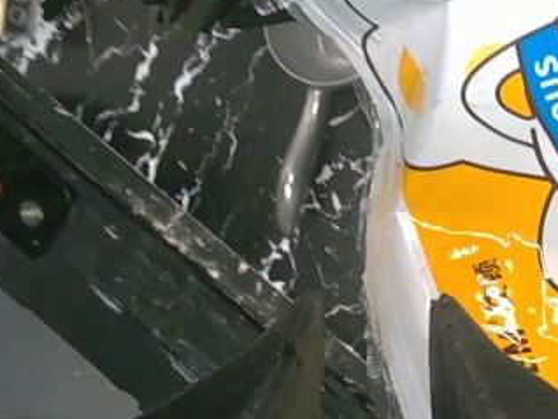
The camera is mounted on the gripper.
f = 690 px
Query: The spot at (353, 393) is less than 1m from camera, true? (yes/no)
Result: Yes
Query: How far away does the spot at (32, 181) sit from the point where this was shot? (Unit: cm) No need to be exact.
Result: About 56cm.
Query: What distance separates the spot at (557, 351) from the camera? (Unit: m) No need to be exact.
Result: About 0.19m from the camera.
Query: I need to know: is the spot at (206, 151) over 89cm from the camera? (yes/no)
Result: No
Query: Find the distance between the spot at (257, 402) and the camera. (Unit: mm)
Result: About 87mm.
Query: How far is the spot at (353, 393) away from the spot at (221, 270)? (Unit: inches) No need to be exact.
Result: Around 5in.
